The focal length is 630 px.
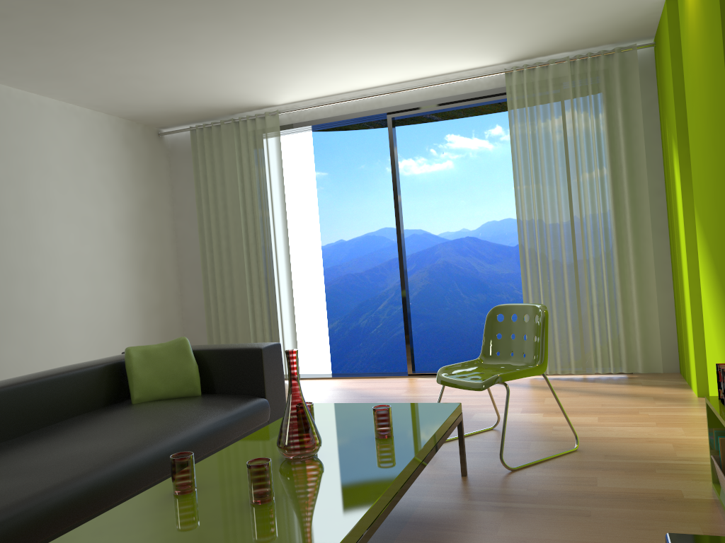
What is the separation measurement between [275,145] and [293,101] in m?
0.45

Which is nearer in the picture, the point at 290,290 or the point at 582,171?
the point at 582,171

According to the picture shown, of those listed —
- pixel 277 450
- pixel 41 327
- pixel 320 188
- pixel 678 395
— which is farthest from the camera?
pixel 320 188

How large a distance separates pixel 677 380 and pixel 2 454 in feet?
14.4

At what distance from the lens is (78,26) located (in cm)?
381

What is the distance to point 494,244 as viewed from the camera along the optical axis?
11.6 meters

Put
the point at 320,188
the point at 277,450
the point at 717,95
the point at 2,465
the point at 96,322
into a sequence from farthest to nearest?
the point at 320,188 → the point at 96,322 → the point at 717,95 → the point at 2,465 → the point at 277,450

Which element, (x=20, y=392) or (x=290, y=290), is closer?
(x=20, y=392)

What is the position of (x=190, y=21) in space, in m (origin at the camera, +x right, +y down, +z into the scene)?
(-1.06, -1.55, 3.88)

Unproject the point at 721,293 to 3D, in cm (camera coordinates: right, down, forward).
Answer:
(176, 11, 309)

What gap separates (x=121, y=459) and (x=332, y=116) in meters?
4.13

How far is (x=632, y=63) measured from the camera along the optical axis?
193 inches

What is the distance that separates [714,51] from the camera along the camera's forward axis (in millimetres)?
2809

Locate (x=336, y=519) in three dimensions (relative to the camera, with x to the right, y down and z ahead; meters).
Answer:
(-0.07, 0.68, 1.71)

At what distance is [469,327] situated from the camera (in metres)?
11.7

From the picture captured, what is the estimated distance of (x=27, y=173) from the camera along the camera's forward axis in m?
4.90

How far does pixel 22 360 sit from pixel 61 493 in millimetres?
2956

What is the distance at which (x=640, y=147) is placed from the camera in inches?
193

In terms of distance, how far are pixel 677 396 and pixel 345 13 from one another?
3.32 m

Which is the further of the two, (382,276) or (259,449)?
(382,276)

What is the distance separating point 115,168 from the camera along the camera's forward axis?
5818 millimetres

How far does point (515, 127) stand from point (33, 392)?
4.05 m

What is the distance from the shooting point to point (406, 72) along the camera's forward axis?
525cm
